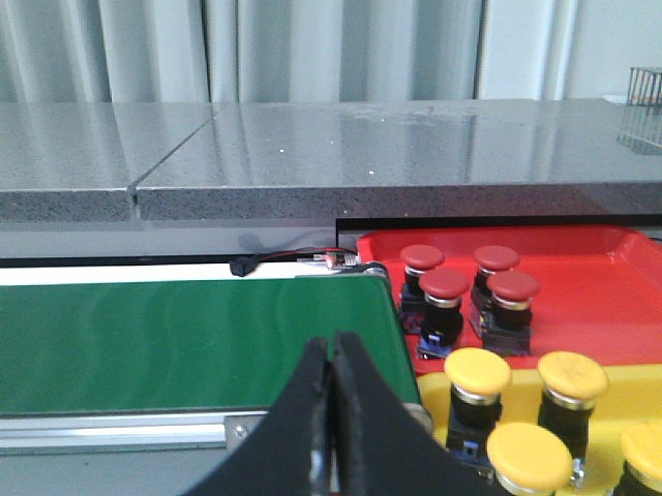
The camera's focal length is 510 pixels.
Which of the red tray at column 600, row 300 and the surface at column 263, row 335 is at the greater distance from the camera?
red tray at column 600, row 300
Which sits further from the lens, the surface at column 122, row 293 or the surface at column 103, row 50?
surface at column 103, row 50
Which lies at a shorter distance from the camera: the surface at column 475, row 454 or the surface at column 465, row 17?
surface at column 475, row 454
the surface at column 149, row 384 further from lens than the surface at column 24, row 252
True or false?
false
